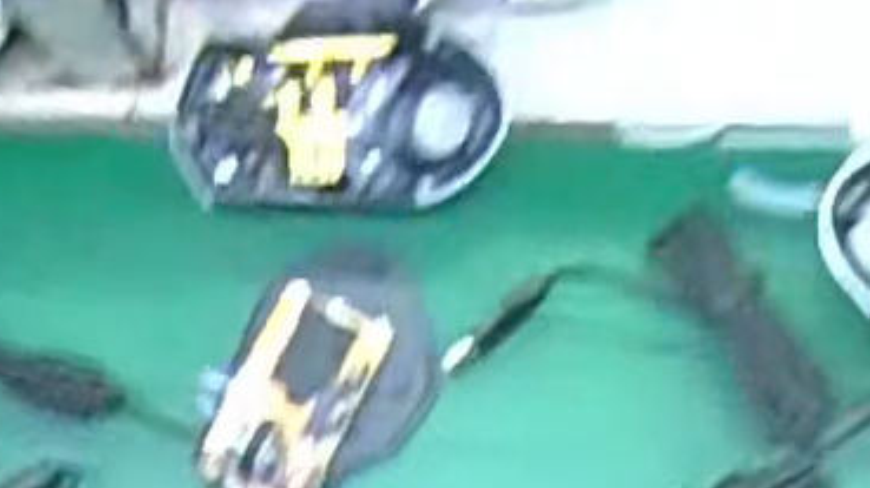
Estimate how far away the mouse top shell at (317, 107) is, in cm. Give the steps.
Opposite edges: (175, 107), (509, 120)
Physical size ≈ 12.5 cm
Apparent size = sqrt((509 - 175)^2 + (120 - 107)^2) = 334 px
Focal length ≈ 1580 px
Depth = focal length * physical size / apparent size = 1580 * 12.5 / 334 = 59.1 cm
